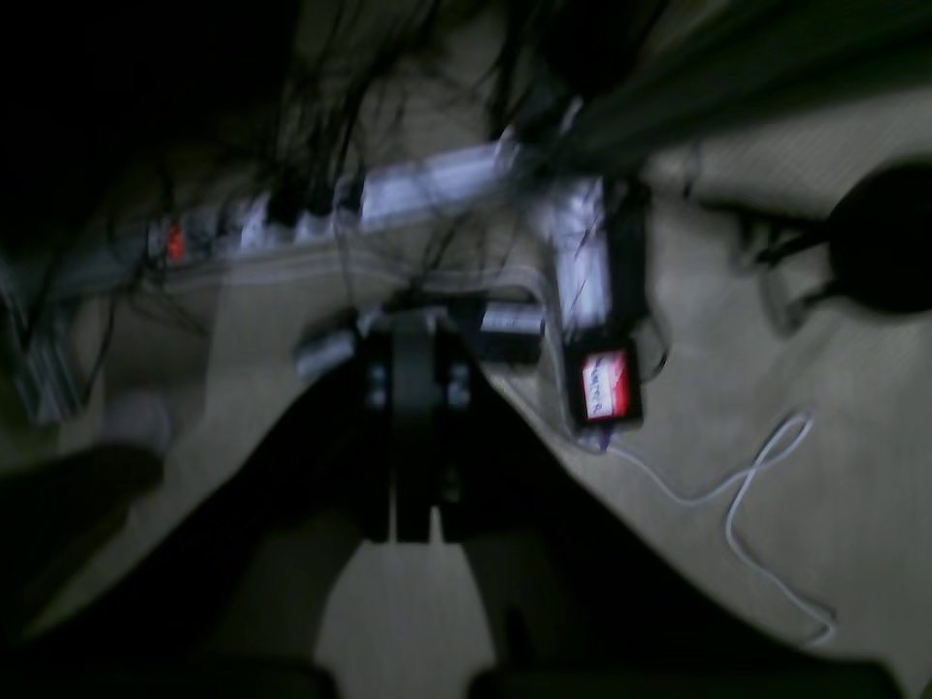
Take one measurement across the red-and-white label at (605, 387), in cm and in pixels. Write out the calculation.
True span ≈ 8.6 cm
Edge pixels: (603, 352), (607, 417)
Span in the image = √((607 - 603)² + (417 - 352)²) = 65 px
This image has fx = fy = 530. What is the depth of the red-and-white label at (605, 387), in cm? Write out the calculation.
Distance from the camera = focal length · true span / span in the image = 530 · 8.6 / 65 = 70.1 cm
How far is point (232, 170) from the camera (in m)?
0.735
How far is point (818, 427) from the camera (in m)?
0.772
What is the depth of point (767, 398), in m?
0.770
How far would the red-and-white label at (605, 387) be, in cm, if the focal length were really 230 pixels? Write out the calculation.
Distance from the camera = focal length · true span / span in the image = 230 · 8.6 / 65 = 30.4 cm
